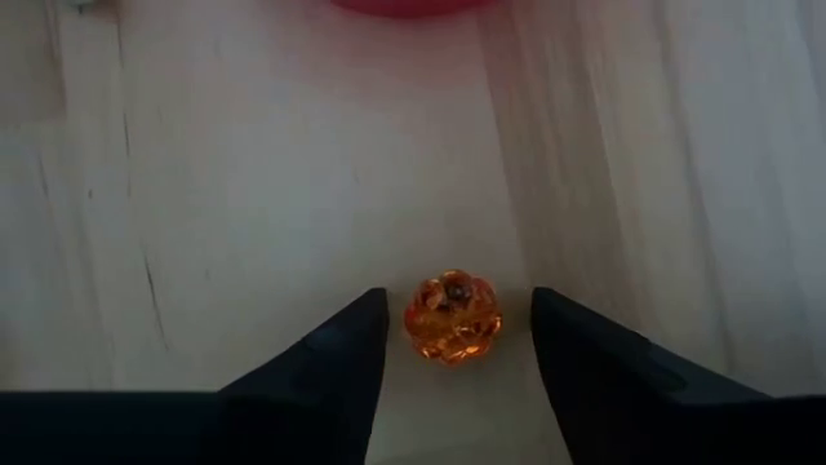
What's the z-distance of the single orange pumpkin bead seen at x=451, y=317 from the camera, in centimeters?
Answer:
10.3 centimeters.
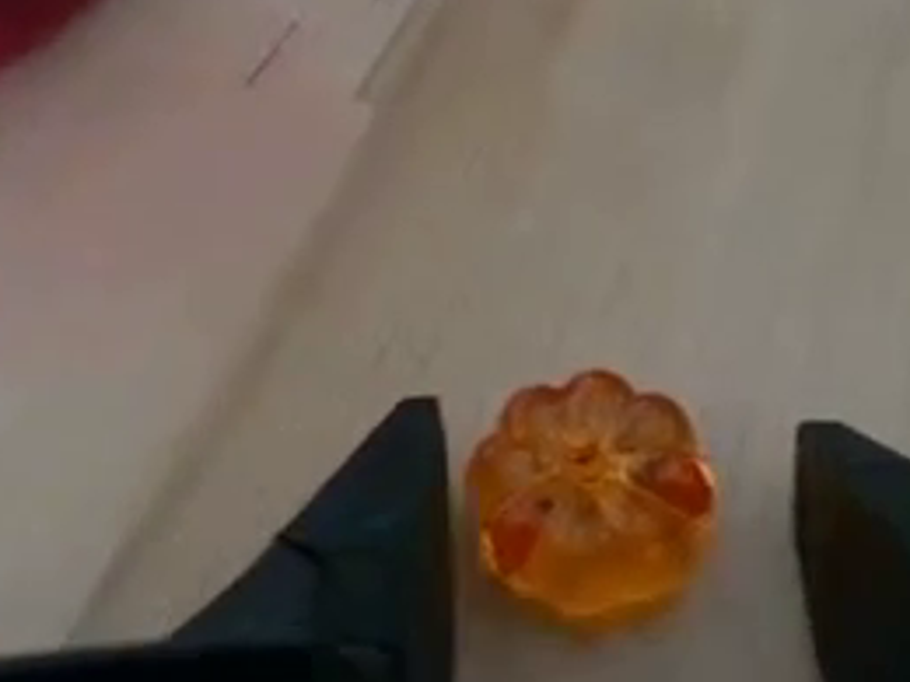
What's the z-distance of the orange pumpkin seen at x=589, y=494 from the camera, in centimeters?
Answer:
10.6 centimeters.
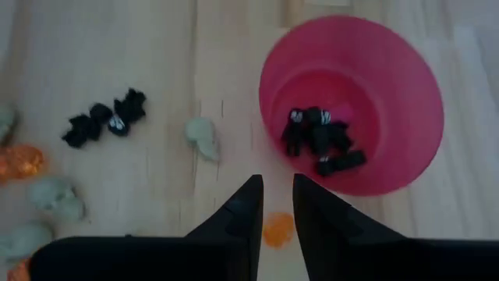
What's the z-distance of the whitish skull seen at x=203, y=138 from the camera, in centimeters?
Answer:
17.1 centimeters.
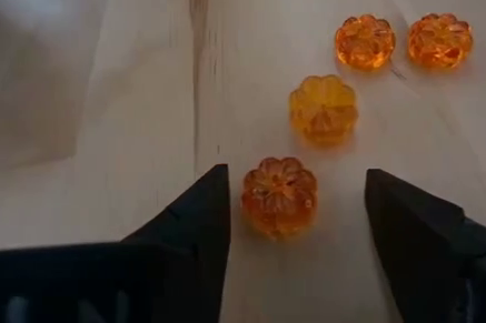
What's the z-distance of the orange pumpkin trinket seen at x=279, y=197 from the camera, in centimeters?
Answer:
10.0 centimeters.
